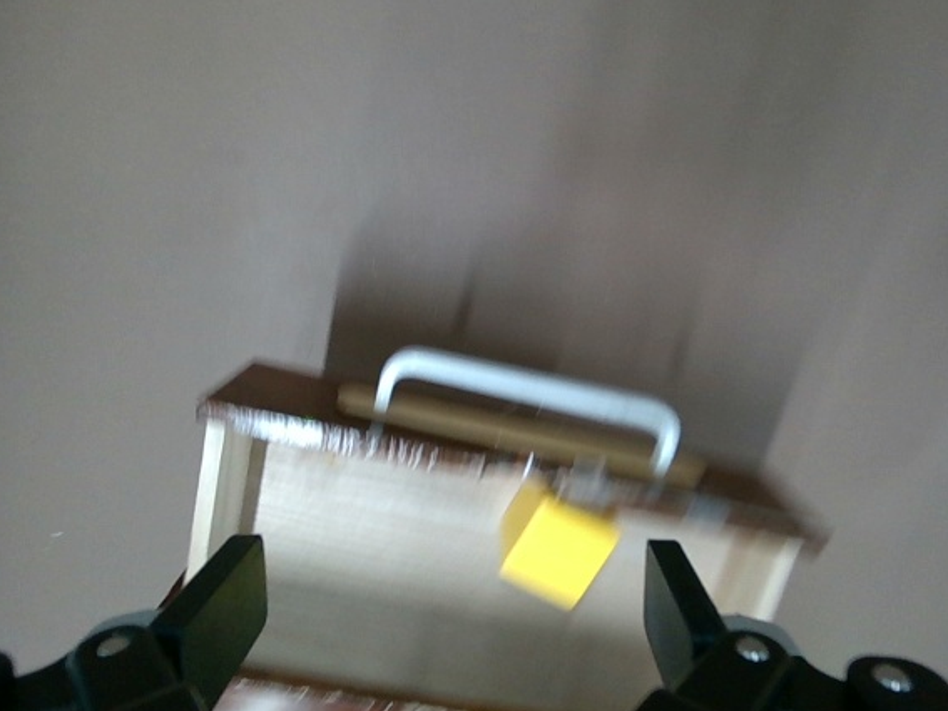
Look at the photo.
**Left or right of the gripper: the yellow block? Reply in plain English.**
Confirmed: right.

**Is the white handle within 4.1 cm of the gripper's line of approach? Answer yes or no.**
no

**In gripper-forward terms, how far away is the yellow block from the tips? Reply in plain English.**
That'd be 18.8 cm.

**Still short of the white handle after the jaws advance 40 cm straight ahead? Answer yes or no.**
no

